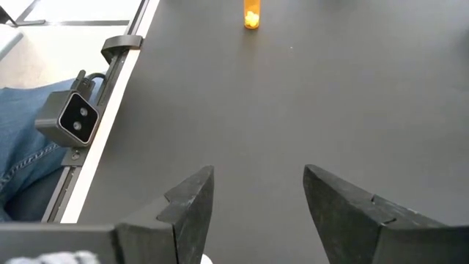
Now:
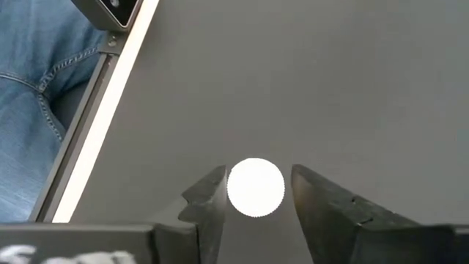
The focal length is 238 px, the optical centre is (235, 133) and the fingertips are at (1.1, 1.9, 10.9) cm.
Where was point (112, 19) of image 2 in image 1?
[74, 139]
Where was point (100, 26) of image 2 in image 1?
[64, 144]
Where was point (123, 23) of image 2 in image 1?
[84, 140]
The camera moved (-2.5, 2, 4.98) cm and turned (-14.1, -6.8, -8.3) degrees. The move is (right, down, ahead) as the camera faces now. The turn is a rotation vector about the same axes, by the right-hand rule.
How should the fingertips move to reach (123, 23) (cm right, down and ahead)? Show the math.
Match in image 1: (84, 140)
Lens distortion: small
With the camera's turn undone = (84, 140) rotated by (14.1, 6.8, 8.3) degrees = (122, 63)
Parallax in y = 63 − 23 = 40 px
Pixels from centre = 63 − 133 = -70 px
Depth = (focal length × move down − pixels from centre × move ahead) / parallax = (238 × 2 − (-70) × 4.98) / 40 = (476 − (-348.6)) / 40 = 824.6 / 40 = 20.6 cm
Right of the camera ≈ -9.8 cm
Down from the camera ≈ -9.7 cm
Offset = (right, down, depth) − fingertips = (-9.8, -9.7, 20.6) − (1.1, 1.9, 10.9) = (-10.9, -11.6, 9.7) cm
Between the fingers? no
